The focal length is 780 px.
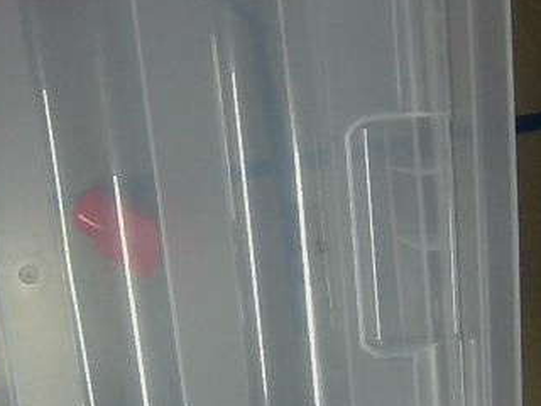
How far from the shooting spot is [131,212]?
31.2 cm

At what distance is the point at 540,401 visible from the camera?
479mm

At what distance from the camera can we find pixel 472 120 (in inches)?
10.41

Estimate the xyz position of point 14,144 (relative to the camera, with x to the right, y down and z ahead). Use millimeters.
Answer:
(-100, -23, 304)

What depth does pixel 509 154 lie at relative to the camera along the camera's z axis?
0.871ft

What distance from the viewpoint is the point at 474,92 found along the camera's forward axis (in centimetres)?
26.2

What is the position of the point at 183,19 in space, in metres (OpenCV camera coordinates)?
(-0.034, -0.071, 0.306)

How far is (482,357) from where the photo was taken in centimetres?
28.3

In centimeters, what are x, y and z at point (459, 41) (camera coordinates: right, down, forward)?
(6.2, -5.3, 26.3)

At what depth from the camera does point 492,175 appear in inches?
10.52

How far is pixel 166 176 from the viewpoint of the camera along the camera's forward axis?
311 mm

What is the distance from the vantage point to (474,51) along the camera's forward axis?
26.0 cm
